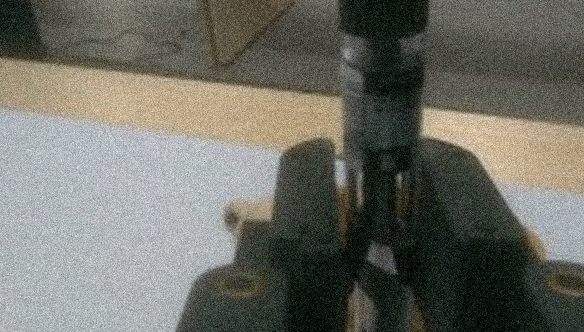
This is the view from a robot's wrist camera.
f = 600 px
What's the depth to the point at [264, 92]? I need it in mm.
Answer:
452 mm
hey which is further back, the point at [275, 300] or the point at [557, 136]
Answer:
the point at [557, 136]
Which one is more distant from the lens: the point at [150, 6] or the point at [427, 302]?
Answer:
the point at [150, 6]
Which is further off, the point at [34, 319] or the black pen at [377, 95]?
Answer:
the point at [34, 319]
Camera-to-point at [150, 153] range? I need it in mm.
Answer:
366 mm
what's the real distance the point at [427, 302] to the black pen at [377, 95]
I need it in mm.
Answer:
30 mm
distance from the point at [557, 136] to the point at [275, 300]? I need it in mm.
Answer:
351 mm
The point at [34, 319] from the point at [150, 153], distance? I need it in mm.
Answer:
125 mm
